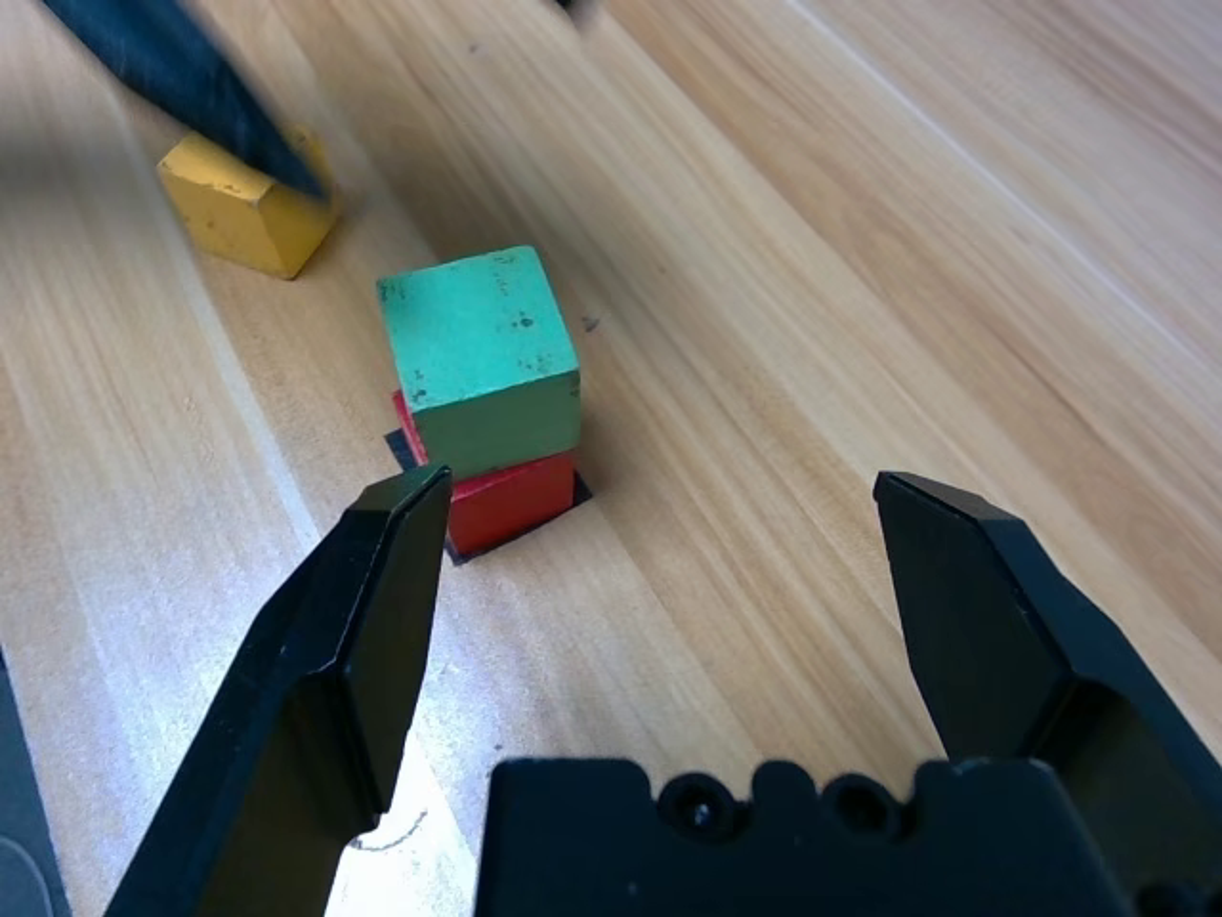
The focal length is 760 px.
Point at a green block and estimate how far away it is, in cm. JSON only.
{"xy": [485, 358], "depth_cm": 18.1}
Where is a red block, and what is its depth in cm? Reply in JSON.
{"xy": [499, 505], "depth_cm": 22.3}
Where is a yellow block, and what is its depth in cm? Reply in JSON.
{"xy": [239, 214], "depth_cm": 26.2}
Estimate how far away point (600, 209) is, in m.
0.312
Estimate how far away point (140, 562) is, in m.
0.232
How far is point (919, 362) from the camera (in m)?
0.277
